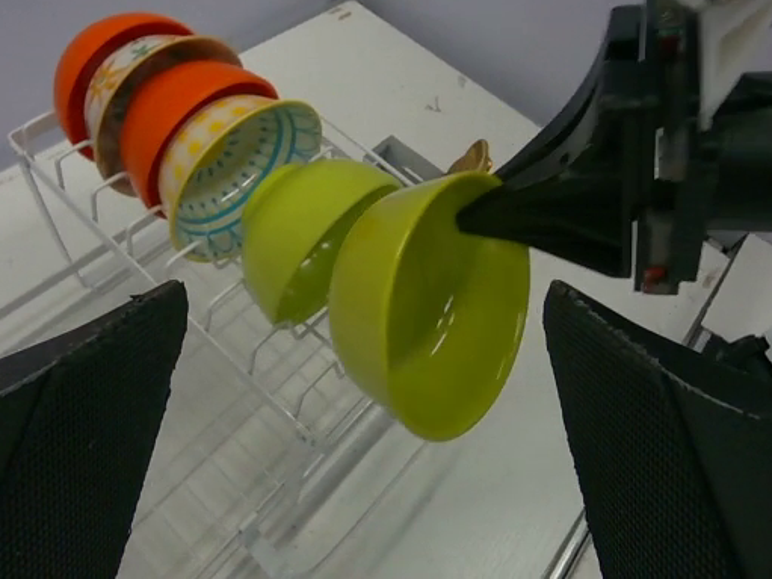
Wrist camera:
Input: How much distance separates the camera from the lime-green bowl located at (429, 298) in meters? No need to be exact.
Output: about 0.30m
Input: Is the lime-green bowl located at (429, 298) within 0.05m of the gripper's line of approach?
Output: no
Input: For the patterned bowl located at (234, 162), what's the left/right correction for the gripper in meters? No need to be exact.
Output: 0.10m to the left
Input: How far must the fingertips go to be at the rack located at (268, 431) in meters? No need to be exact.
Output: about 0.45m
